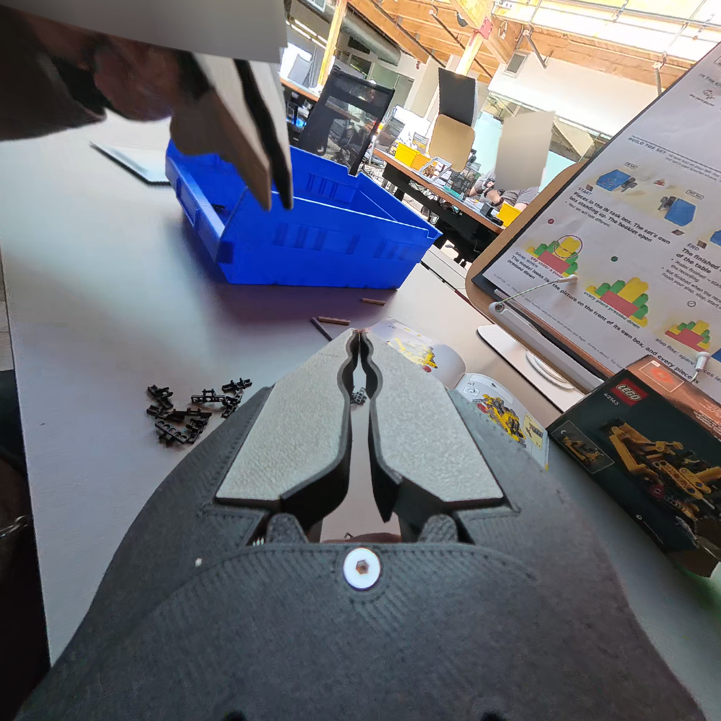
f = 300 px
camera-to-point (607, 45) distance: 4.55 m.
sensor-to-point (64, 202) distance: 0.30 m.
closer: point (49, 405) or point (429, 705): Point (429, 705).
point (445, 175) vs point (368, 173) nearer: Point (445, 175).
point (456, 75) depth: 1.66 m.
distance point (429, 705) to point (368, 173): 5.43 m.
